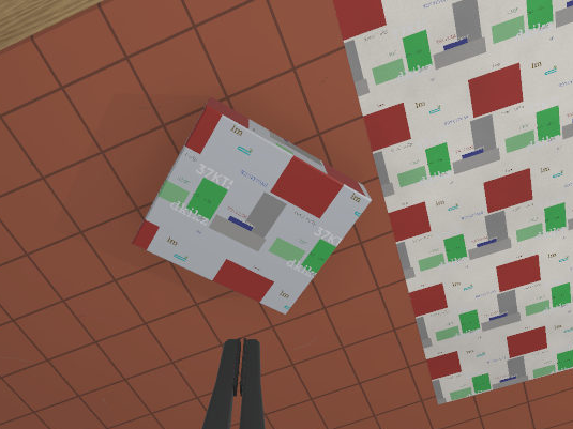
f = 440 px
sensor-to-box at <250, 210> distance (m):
0.220
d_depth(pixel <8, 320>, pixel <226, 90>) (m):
0.052
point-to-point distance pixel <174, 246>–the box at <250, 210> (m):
0.044
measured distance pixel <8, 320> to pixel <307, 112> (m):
0.218
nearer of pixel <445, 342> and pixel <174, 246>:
pixel <174, 246>
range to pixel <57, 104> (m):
0.212
